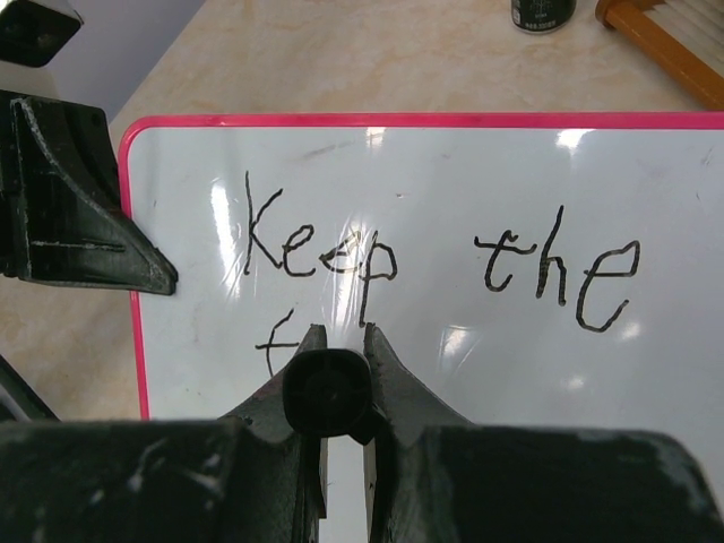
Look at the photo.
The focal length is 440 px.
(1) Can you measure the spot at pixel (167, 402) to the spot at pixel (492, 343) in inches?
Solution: 8 inches.
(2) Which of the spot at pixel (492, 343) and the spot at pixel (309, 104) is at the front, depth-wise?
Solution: The spot at pixel (492, 343).
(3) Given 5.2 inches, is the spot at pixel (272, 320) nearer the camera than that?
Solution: No.
